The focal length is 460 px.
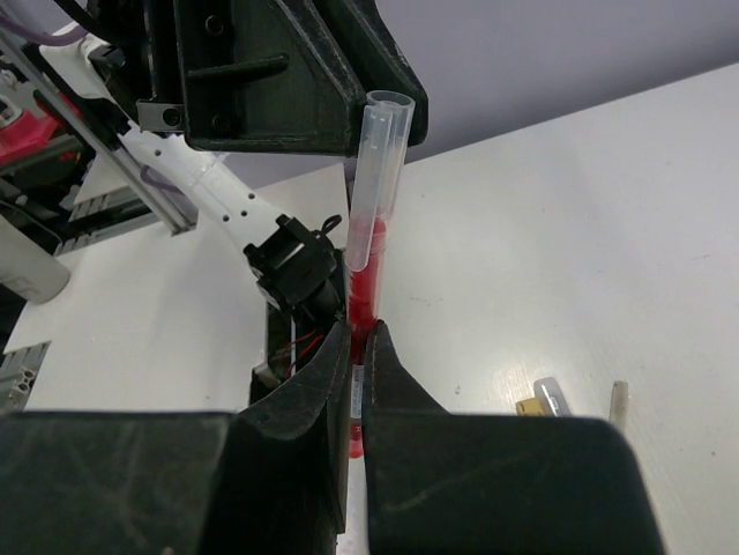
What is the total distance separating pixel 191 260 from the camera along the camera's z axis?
2.400 ft

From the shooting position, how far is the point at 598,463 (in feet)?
0.104

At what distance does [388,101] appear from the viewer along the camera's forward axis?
0.108m

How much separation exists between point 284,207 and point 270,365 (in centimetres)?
28.4

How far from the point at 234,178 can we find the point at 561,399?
1.311ft

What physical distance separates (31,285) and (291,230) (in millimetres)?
570

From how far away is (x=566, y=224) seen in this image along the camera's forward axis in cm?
56.3

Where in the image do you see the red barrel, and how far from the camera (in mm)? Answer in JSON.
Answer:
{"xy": [367, 278], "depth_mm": 134}

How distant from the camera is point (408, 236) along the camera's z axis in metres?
0.630

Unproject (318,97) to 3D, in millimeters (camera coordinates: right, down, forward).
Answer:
(-15, -43, 111)

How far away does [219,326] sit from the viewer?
628 mm

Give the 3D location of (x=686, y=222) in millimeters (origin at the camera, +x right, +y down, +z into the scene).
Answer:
(352, -59, 515)

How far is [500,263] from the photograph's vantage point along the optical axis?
0.557m

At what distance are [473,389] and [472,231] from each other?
21.9cm

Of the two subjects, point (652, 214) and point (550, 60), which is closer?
point (652, 214)

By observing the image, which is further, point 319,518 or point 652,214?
point 652,214

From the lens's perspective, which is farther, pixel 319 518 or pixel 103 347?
pixel 103 347

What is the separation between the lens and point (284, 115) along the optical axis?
126 mm
